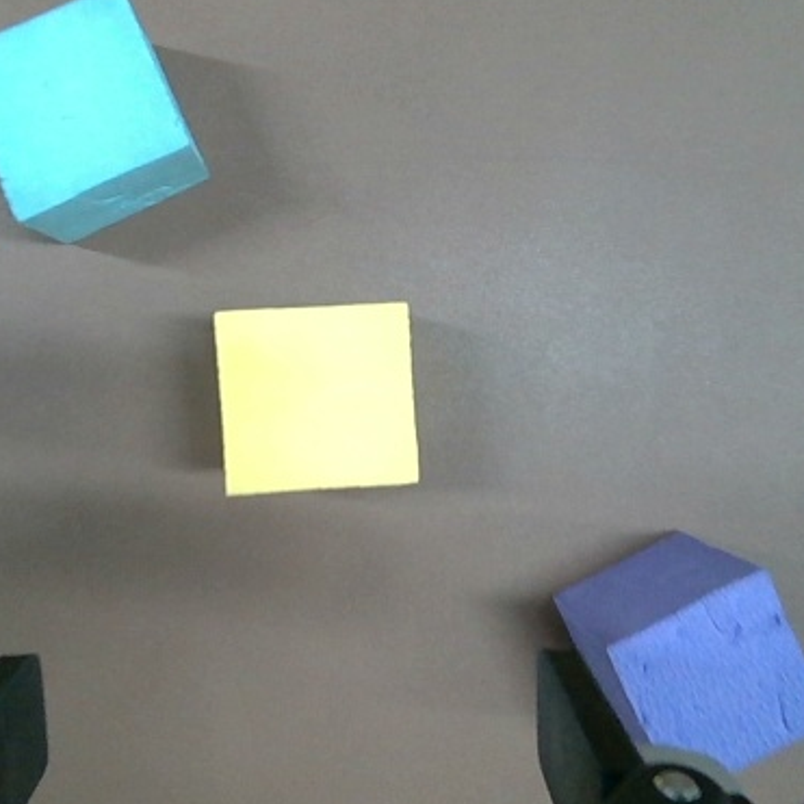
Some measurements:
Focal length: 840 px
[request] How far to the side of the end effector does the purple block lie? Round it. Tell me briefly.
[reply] 13 cm to the right or so.
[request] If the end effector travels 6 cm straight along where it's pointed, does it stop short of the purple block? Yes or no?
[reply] yes
